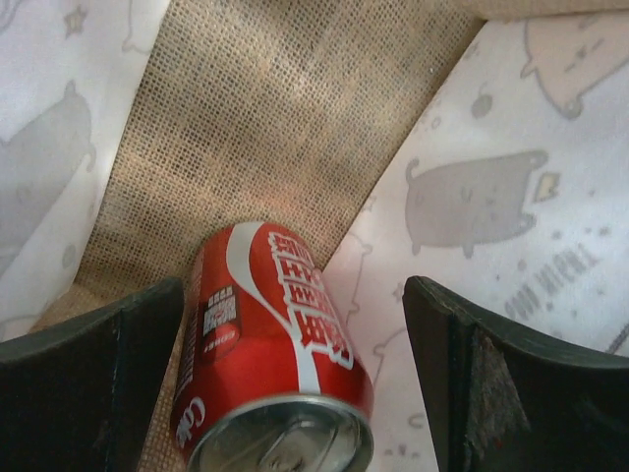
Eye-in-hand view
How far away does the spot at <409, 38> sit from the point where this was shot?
approximately 17.5 cm

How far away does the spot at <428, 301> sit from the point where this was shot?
approximately 12.1 cm

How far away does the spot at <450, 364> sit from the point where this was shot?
approximately 10.4 cm

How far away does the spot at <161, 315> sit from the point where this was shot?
approximately 12.6 cm

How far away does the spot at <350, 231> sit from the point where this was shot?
approximately 20.6 cm

